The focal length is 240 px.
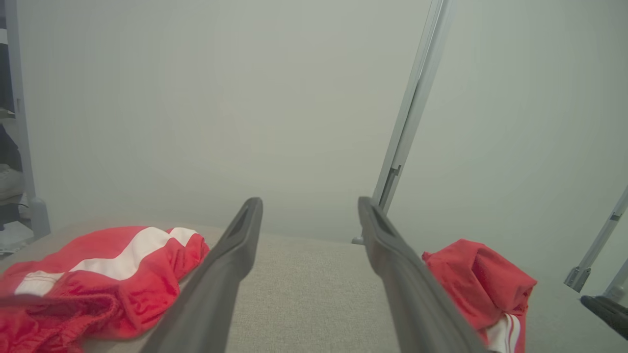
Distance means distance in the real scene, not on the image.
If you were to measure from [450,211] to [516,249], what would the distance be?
36.7cm

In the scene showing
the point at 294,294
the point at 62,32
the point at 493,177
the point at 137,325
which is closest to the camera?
the point at 137,325

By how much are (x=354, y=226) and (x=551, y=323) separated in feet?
1.650

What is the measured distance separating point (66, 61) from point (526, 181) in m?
1.369

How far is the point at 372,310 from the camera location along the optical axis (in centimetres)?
31.4

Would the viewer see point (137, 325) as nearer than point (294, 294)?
Yes

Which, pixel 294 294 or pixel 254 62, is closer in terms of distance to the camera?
pixel 294 294

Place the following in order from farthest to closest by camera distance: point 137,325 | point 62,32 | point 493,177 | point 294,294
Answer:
point 493,177, point 62,32, point 294,294, point 137,325

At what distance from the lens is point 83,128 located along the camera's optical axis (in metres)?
0.575

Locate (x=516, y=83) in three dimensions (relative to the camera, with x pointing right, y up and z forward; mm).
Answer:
(604, 313, 698)

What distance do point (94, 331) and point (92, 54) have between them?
63.4cm

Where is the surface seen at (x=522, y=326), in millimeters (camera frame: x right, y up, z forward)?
(258, -173, 287)

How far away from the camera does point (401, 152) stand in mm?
740

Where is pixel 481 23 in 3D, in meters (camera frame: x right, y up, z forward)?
(0.453, 0.449, 0.634)

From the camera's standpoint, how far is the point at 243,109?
62.5 cm

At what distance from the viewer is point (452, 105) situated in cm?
70.4

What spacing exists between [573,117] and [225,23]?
3.583ft

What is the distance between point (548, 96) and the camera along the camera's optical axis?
72.1cm

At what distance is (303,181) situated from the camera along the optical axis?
71.3 cm

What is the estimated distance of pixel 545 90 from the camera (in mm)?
713

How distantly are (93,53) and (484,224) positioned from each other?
1.249 m

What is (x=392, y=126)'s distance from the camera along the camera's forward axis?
0.701 meters

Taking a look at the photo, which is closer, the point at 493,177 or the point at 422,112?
the point at 422,112
